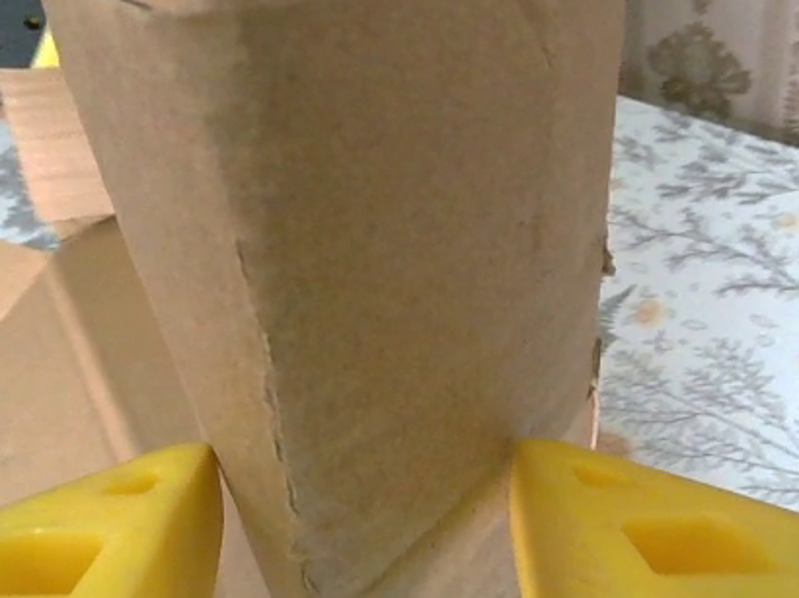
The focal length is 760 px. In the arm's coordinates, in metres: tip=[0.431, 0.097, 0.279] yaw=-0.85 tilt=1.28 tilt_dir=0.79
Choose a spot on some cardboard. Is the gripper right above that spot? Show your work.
Cardboard: pixel (340, 43)
Spot straight below the gripper: (366, 478)
Gap right in the picture ≈ 0.013 m (measured in the arm's xy plane; from this camera angle, the point appears left of the landing spot)
Gap up in the picture ≈ 0.004 m
Picture right, in the arm's axes = (cos(yaw), sin(yaw)) = (cos(-0.85), sin(-0.85)) = (0.660, -0.751)
Picture up, in the arm's axes = (-sin(yaw), cos(yaw)) = (0.751, 0.660)
Move = gap right × picture right + gap up × picture up = 0.013 × (0.660, -0.751) + 0.004 × (0.751, 0.660) = (0.012, -0.007) m
New position = tip + move = (0.431, 0.097) + (0.012, -0.007) = (0.443, 0.090) m
Length of the move = √(0.012² + (-0.007)²) = 0.014 m
Lined up (within 0.02 m)? 0.014 < 0.02, so yes
